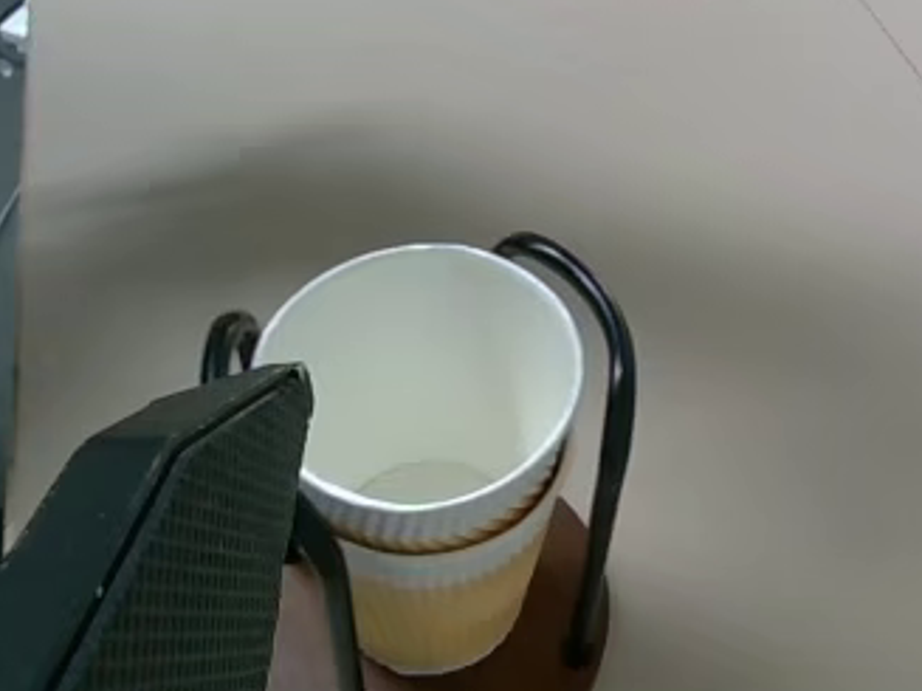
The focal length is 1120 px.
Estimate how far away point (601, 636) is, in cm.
31.9
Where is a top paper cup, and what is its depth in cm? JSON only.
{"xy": [441, 353], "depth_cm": 28.2}
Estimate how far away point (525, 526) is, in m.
0.252
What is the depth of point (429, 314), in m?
0.273
